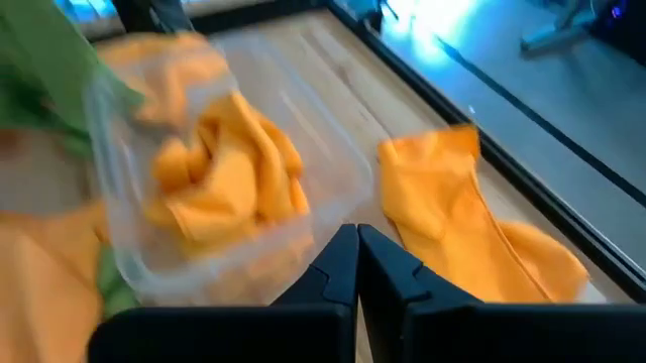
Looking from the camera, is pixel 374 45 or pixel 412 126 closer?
pixel 412 126

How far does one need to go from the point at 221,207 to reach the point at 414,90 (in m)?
0.41

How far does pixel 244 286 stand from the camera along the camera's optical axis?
0.33m

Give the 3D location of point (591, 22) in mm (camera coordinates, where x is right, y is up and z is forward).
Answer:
(1936, 1176, 2397)

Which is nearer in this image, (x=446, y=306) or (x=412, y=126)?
(x=446, y=306)

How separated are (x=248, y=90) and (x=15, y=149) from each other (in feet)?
1.09

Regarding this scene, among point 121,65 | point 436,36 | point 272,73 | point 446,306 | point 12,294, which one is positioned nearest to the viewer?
point 446,306

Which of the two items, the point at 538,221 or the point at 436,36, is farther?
the point at 436,36

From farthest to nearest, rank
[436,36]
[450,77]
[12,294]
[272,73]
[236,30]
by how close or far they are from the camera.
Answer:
[436,36]
[450,77]
[236,30]
[272,73]
[12,294]

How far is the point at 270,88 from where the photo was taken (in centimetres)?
54.8

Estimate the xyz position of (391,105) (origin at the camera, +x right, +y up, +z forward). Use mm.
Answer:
(99, 124, 531)

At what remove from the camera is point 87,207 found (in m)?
0.36

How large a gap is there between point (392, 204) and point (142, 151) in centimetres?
34.9

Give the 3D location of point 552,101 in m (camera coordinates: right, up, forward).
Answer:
(1.313, 0.474, 1.914)

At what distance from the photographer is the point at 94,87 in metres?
0.31

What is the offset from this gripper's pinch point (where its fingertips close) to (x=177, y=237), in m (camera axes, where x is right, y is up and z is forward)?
(-0.126, -0.024, 0.138)

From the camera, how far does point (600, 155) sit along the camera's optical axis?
1661 mm

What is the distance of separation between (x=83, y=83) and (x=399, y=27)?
243.7 centimetres

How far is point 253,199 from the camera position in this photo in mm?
281

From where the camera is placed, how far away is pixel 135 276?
203 millimetres

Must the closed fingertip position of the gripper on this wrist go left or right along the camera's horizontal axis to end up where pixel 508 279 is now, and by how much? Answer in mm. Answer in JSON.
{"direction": "right", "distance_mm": 181}

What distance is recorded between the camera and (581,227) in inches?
15.43

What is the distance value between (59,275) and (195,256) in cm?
14.6

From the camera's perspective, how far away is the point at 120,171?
258 mm

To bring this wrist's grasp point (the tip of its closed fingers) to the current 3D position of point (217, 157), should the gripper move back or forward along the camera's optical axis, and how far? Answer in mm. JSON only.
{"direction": "forward", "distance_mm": 170}

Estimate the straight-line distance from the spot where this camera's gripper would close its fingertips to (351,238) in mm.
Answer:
19

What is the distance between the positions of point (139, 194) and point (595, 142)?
7.006ft
